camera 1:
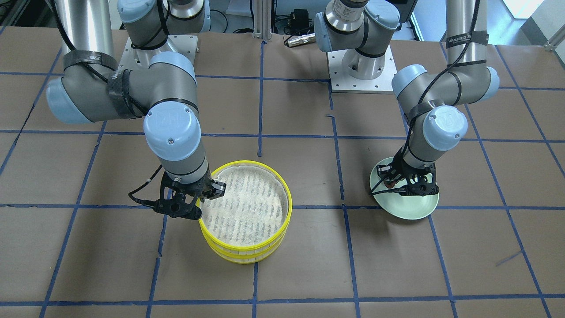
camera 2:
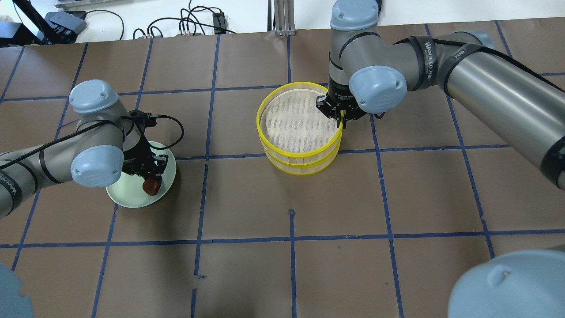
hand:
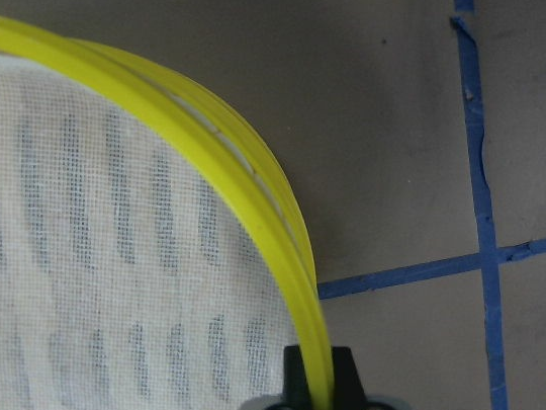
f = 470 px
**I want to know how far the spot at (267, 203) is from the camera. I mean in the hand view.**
0.124 meters

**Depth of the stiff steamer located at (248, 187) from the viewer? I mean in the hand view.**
0.120 meters

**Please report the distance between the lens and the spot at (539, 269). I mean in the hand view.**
0.269 meters

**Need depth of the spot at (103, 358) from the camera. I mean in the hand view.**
0.169 meters

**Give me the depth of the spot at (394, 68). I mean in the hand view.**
0.241 meters

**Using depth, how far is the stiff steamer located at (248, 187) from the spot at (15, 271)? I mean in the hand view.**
0.096 meters

